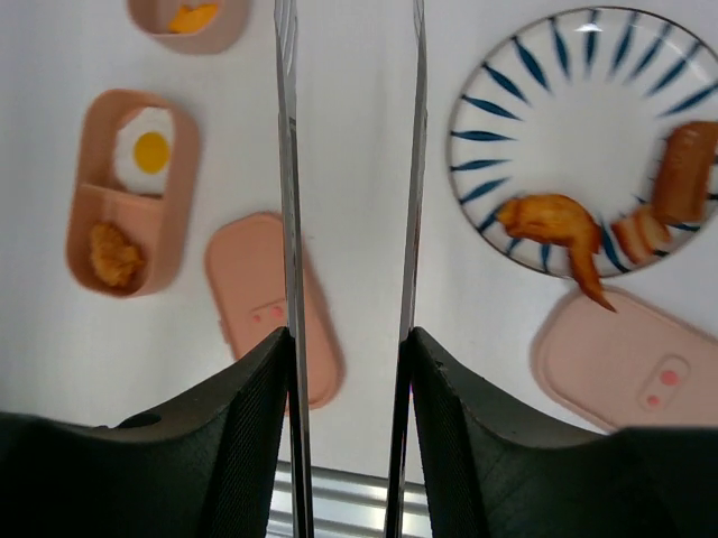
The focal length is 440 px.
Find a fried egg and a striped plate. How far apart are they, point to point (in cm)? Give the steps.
Fried egg: pixel (146, 137), depth: about 42.0 cm
Striped plate: pixel (569, 111), depth: about 33.8 cm
Offset in the image plane: about 36.8 cm
Depth offset = 42.0 - 33.8 = 8.2 cm
Total distance = sqrt(offset in the image plane^2 + depth offset^2) = sqrt(36.8^2 + 8.2^2) = 37.7 cm
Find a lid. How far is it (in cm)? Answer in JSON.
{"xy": [245, 252], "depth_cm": 40.7}
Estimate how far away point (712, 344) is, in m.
0.322
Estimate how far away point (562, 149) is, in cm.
34.0
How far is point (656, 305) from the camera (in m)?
0.333
